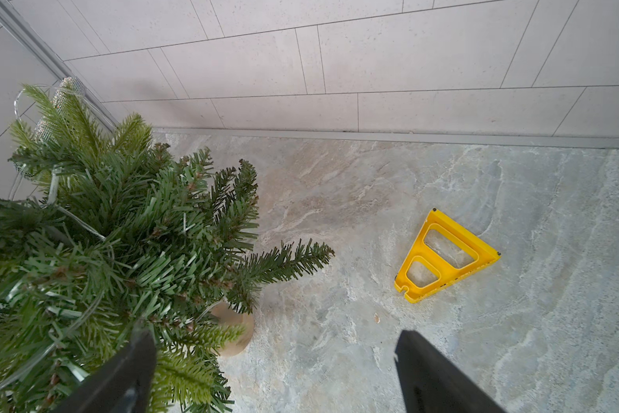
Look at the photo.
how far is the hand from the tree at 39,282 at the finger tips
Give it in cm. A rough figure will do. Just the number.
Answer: 13
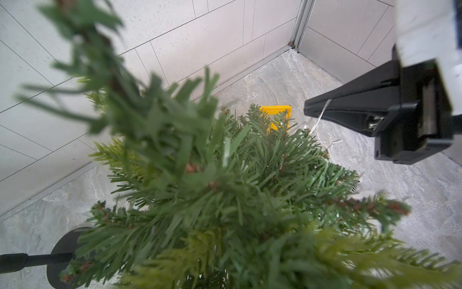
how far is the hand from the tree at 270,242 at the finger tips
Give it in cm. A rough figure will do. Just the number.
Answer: 4
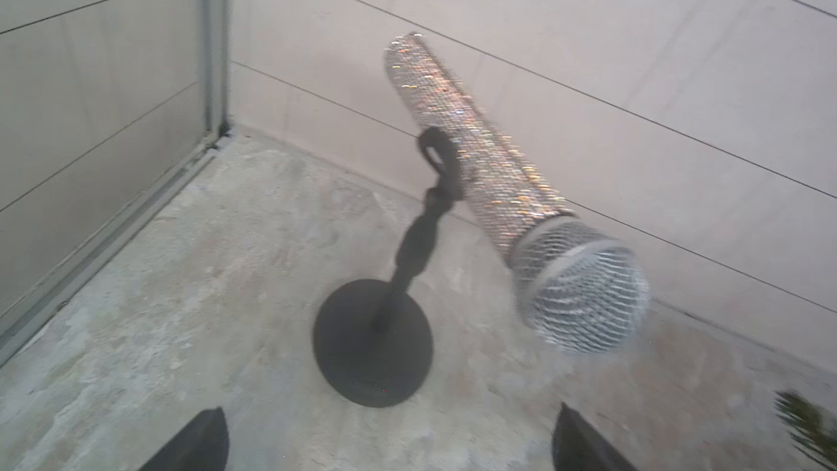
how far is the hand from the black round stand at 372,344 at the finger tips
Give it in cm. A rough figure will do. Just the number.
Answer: 27
